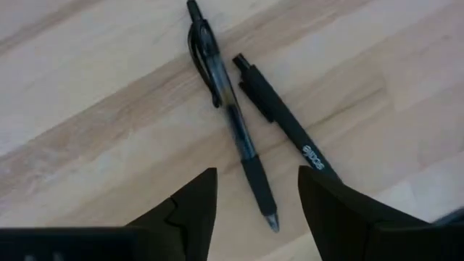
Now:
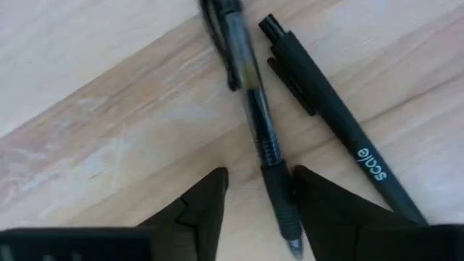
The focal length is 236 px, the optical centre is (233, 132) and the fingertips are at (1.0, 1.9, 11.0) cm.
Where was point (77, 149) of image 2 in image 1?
[92, 149]
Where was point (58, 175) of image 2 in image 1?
[75, 169]
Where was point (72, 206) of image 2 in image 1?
[85, 195]
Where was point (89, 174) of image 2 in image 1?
[101, 168]
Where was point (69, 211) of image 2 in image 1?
[81, 199]
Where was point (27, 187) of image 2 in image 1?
[49, 179]
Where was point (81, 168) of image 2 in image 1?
[95, 164]
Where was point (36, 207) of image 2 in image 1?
[55, 196]
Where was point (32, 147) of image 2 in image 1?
[55, 147]
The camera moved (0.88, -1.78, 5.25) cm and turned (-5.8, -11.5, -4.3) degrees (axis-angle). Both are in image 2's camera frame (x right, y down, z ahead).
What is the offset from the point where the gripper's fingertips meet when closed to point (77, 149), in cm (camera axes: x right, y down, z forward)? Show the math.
Same point in image 1: (92, 149)
Lens distortion: small
Without the rotation = (92, 149) rotated by (5.8, 11.5, 4.3) degrees = (150, 117)
Parallax in x = 150 - 77 = 73 px
Pixels from centre = 150 - 233 = -83 px
Depth = (focal length × move right - pixels from centre × move ahead) / parallax = (236 × 0.88 - (-83) × 5.25) / 73 = (207.68 - (-435.75)) / 73 = 643.43 / 73 = 8.8 cm
Right of the camera = (x - centre x) × depth / focal length = (77 - 233) × 8.8 / 236 = -5.8 cm
Down from the camera = (y - centre y) × depth / focal length = (149 - 132) × 8.8 / 236 = 0.6 cm
From the fingertips = (right, down, depth) - fingertips = (-5.8, 0.6, 8.8) - (1.0, 1.9, 11.0) = (-6.8, -1.3, -2.2) cm
Between the fingers? no
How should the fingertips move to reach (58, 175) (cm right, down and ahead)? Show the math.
Same point in image 1: (75, 169)
Lens distortion: small
Without the rotation = (75, 169) rotated by (5.8, 11.5, 4.3) degrees = (136, 133)
Parallax in x = 136 - 58 = 78 px
Pixels from centre = 136 - 233 = -97 px
Depth = (focal length × move right - pixels from centre × move ahead) / parallax = (236 × 0.88 - (-97) × 5.25) / 78 = (207.68 - (-509.25)) / 78 = 716.93 / 78 = 9.2 cm
Right of the camera = (x - centre x) × depth / focal length = (58 - 233) × 9.2 / 236 = -6.8 cm
Down from the camera = (y - centre y) × depth / focal length = (175 - 132) × 9.2 / 236 = 1.7 cm
From the fingertips = (right, down, depth) - fingertips = (-6.8, 1.7, 9.2) - (1.0, 1.9, 11.0) = (-7.8, -0.2, -1.8) cm
Between the fingers? no
